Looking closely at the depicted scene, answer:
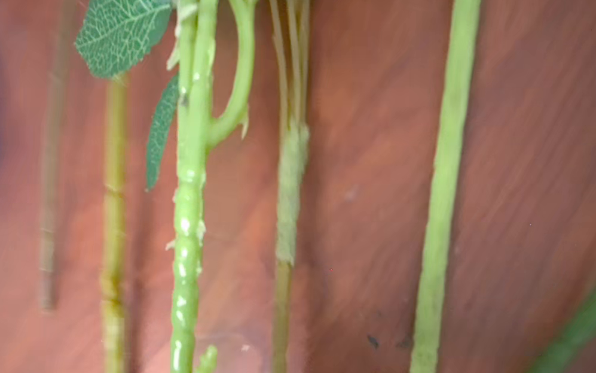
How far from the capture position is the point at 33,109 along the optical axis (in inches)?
7.54

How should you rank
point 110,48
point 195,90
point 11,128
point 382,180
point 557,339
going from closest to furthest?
1. point 195,90
2. point 110,48
3. point 557,339
4. point 382,180
5. point 11,128

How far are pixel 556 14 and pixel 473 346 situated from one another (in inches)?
3.94

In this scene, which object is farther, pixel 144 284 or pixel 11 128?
pixel 11 128

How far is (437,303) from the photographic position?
13.8 cm

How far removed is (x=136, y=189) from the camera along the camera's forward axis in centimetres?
16.8

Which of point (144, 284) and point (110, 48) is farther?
point (144, 284)

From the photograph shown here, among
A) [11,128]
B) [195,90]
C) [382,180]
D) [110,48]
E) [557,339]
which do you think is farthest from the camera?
[11,128]

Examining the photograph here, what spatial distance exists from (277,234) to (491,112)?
0.250 ft

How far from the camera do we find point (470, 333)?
0.450 ft

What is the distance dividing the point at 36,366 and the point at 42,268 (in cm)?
4.2

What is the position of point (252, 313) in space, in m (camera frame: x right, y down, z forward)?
(-0.017, 0.043, 0.147)

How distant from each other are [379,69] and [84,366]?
0.529 ft

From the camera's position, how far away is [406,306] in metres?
0.141

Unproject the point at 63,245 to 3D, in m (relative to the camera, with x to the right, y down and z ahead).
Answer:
(-0.110, 0.026, 0.168)

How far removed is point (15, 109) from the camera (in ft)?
0.636

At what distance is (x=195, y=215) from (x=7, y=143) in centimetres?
18.0

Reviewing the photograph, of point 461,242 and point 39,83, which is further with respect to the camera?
point 39,83

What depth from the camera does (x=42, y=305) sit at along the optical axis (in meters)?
0.162

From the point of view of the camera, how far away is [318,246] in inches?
5.88

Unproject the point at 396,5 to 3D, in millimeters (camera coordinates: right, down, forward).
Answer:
(32, -61, 167)

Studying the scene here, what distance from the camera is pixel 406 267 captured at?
14.4cm

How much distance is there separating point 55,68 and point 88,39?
115 millimetres
